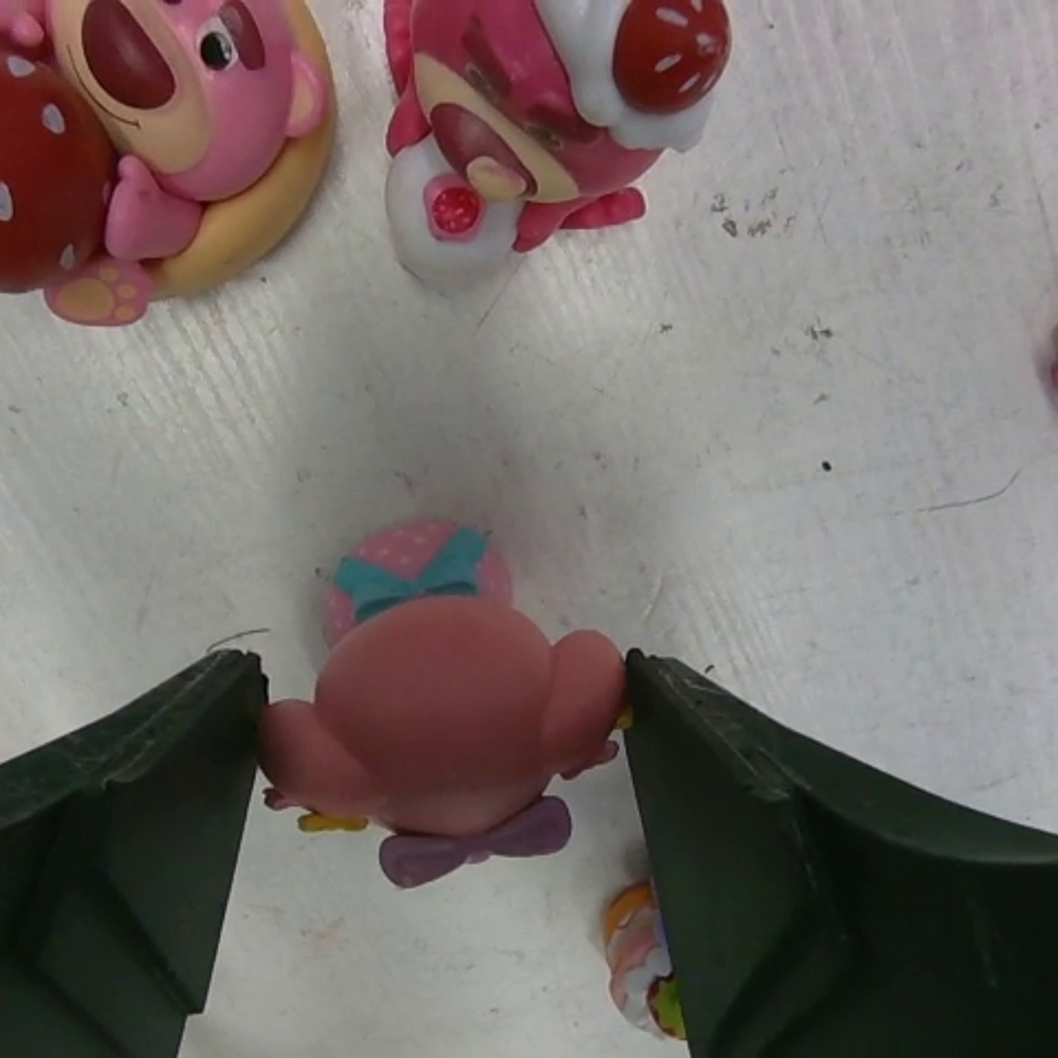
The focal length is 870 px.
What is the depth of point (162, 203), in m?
0.121
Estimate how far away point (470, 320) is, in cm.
15.7
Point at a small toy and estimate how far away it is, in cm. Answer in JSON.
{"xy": [437, 728], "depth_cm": 12.3}
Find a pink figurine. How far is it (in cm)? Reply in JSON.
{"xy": [201, 87], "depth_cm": 11.3}
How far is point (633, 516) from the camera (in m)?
0.169
